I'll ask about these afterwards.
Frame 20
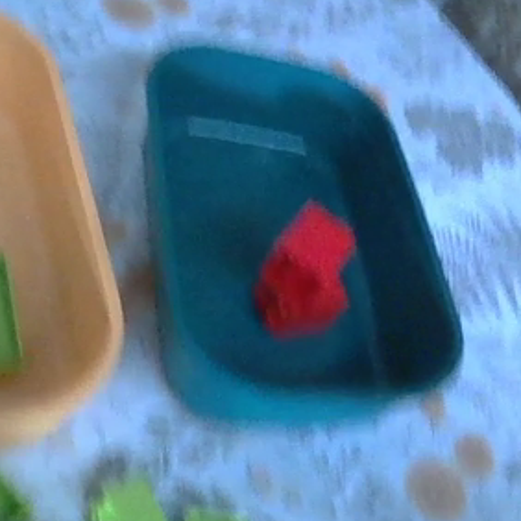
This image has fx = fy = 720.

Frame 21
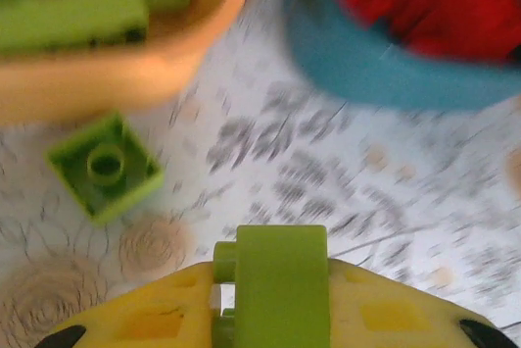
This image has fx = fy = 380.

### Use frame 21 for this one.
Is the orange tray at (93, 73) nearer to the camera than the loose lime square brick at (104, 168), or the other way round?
The orange tray.

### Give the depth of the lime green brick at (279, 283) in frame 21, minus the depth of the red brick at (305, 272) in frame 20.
-30.9 cm.

